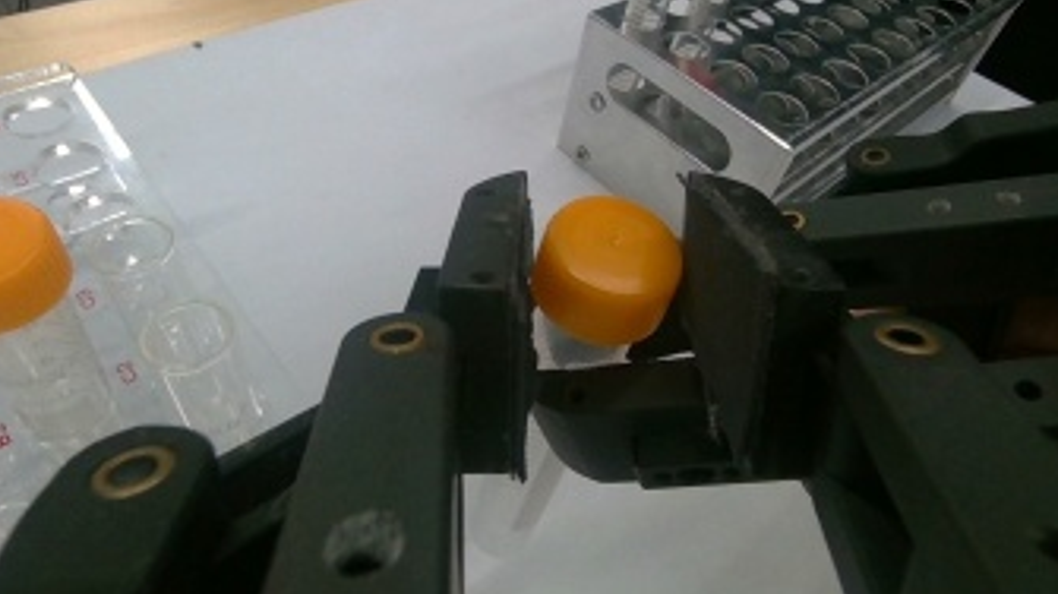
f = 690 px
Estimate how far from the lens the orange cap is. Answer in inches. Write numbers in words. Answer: Four inches.
